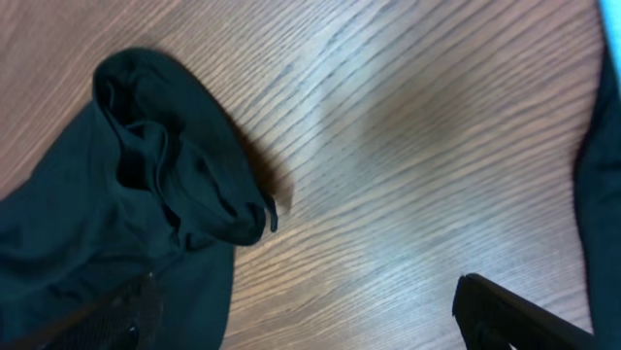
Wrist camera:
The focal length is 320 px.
[request] Depth to the spot at pixel column 614, row 129, please. A rough figure will do. Write numbers in words.
[reply] two hundred twelve millimetres
[request] In this picture, how far from the camera is the spot at pixel column 439, row 157? A rough figure will do. Write numbers in words.
[reply] two hundred forty-nine millimetres
[request] Give the depth of the spot at pixel column 147, row 289 relative to the camera. A rough figure will do. Write numbers in words.
[reply] eighty-eight millimetres
[request] So how far away from us is the spot at pixel column 451, row 116 in this picture? A rough figure will do. Write numbers in words.
[reply] two hundred thirty-seven millimetres
